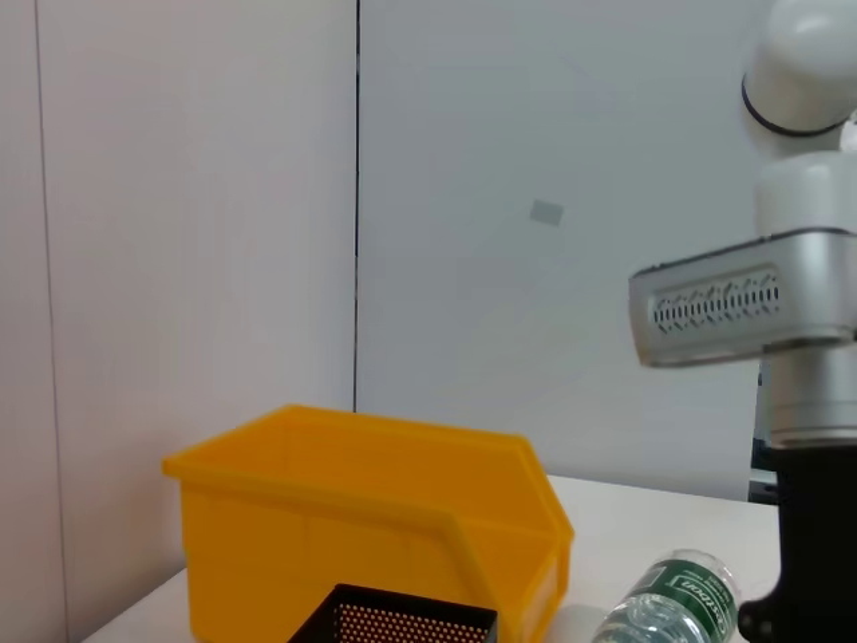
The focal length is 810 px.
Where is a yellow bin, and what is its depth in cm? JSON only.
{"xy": [363, 524], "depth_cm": 43.5}
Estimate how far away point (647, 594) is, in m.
0.463
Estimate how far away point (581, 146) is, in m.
0.776
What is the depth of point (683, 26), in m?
0.736
